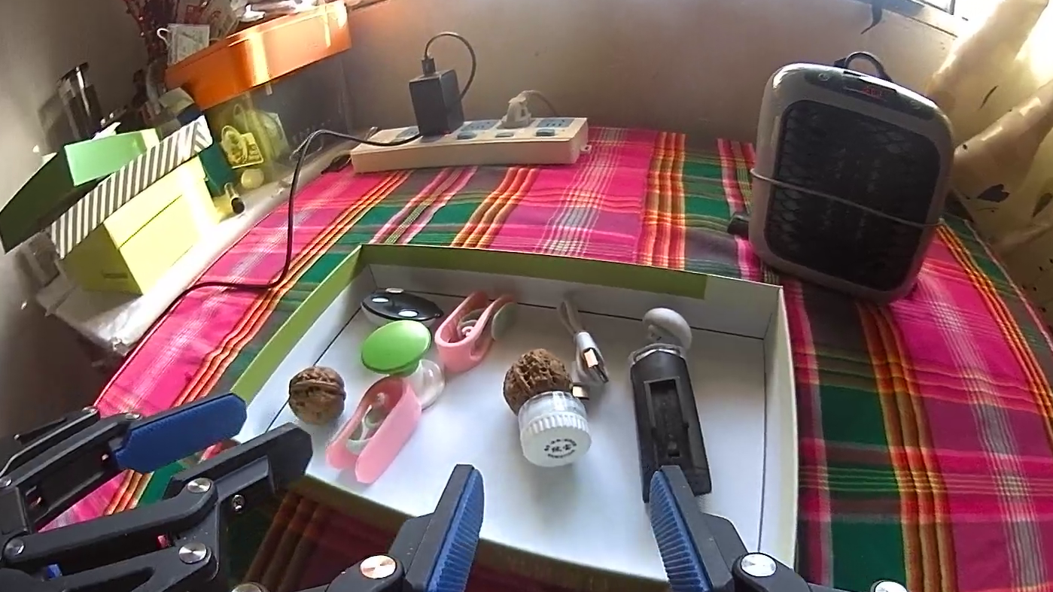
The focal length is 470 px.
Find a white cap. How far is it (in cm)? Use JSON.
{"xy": [555, 435], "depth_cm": 17.1}
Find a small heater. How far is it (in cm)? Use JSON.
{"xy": [852, 170], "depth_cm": 19.7}
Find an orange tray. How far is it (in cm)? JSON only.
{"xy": [250, 58], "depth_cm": 35.4}
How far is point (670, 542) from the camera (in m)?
0.096
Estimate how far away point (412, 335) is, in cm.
20.2
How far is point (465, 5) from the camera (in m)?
0.449
